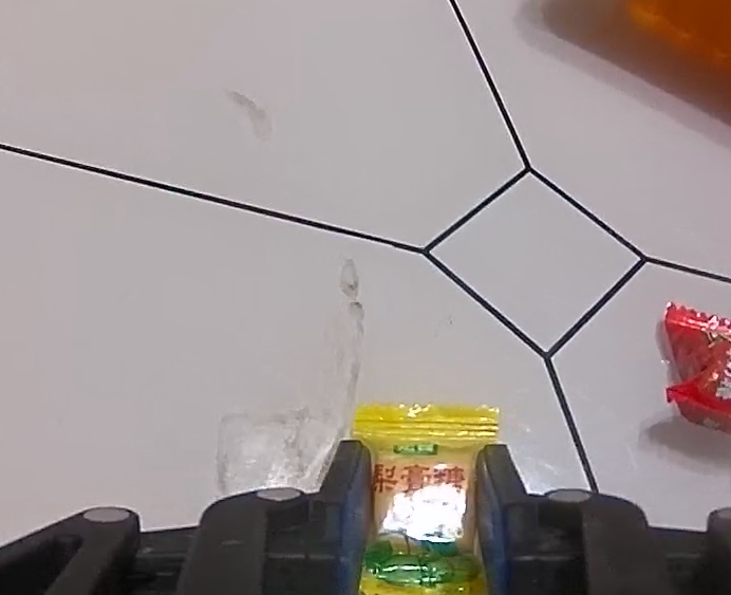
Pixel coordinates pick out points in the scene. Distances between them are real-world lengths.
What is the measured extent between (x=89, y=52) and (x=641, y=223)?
0.650 feet

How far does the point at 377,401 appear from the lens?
0.194 metres

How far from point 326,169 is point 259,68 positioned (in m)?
0.052

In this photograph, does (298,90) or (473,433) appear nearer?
(473,433)

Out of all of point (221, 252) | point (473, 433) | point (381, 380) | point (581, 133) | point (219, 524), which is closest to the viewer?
point (219, 524)

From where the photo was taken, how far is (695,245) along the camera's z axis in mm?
218

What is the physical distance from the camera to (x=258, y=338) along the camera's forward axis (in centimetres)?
20.4

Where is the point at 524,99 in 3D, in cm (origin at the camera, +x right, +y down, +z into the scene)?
(5.1, -6.5, 24.9)

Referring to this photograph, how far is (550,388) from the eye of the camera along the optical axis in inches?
7.70

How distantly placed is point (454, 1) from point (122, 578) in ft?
0.797

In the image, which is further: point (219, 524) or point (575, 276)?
point (575, 276)

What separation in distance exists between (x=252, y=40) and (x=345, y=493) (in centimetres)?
19.1

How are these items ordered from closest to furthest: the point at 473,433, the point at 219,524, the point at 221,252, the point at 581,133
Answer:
1. the point at 219,524
2. the point at 473,433
3. the point at 221,252
4. the point at 581,133

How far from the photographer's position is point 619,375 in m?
0.197

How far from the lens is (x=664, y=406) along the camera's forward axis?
19.2 centimetres

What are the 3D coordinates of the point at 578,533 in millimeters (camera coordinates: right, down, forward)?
(28, 32, 99)

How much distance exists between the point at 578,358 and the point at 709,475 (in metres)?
0.046

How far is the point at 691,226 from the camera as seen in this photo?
22.2cm

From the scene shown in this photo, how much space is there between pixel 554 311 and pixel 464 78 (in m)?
0.091

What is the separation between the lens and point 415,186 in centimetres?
22.9

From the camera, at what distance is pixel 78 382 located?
197 mm

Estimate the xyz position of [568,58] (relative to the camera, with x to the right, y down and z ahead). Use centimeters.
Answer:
(7.0, -8.3, 25.9)
